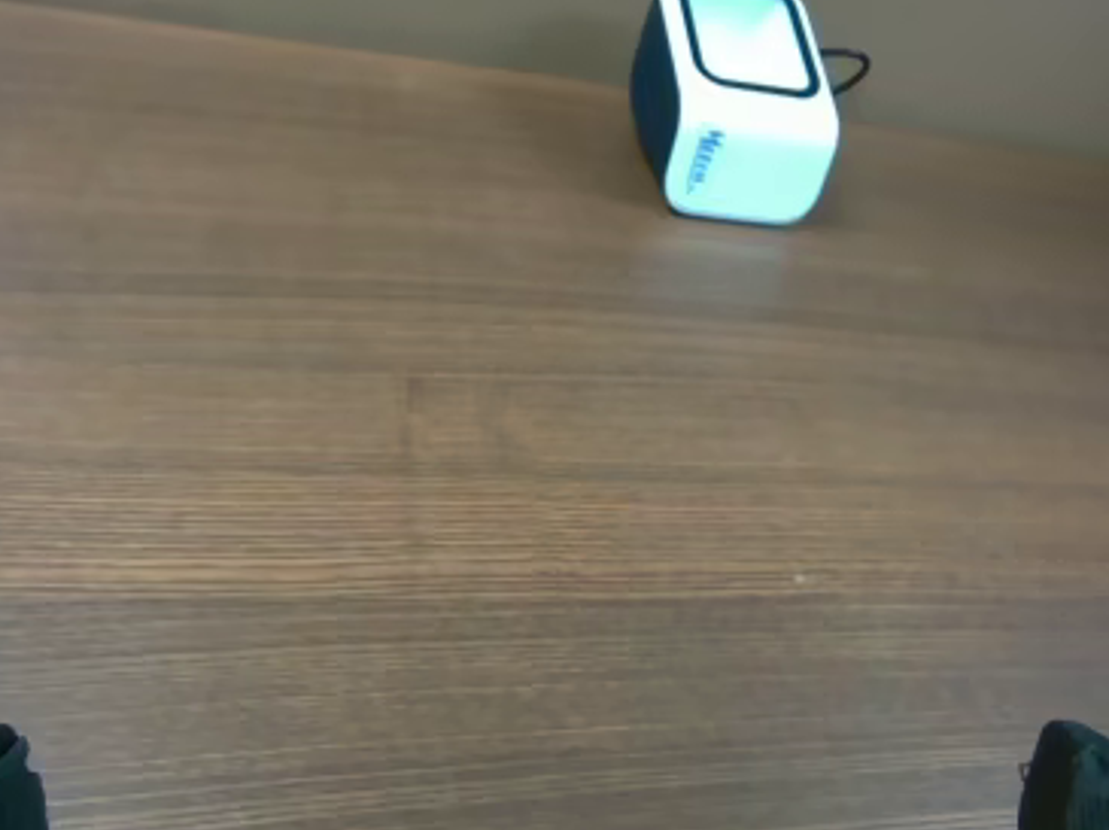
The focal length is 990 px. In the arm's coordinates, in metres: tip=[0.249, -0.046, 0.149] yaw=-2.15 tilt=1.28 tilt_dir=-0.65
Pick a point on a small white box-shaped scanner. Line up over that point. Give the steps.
Small white box-shaped scanner: at (736, 120)
Where the gripper would land: below the image
Gap right in the image ≈ 0.123 m
Gap up in the image ≈ 0.406 m
Image right, in the arm's axes = (cos(yaw), sin(yaw)) = (cos(-2.15), sin(-2.15)) = (-0.547, -0.837)
Image up, in the arm's axes = (-sin(yaw), cos(yaw)) = (0.837, -0.547)
Move = gap right * image right + gap up * image up = 0.123 * (-0.547, -0.837) + 0.406 * (0.837, -0.547) = (0.273, -0.325) m
Goal = tip + move = (0.249, -0.046) + (0.273, -0.325) = (0.522, -0.371) m
Length of the move = sqrt(0.273^2 + (-0.325)^2) = 0.424 m
Lined up before moving (within 0.02 m)? 0.424 >= 0.02, so no
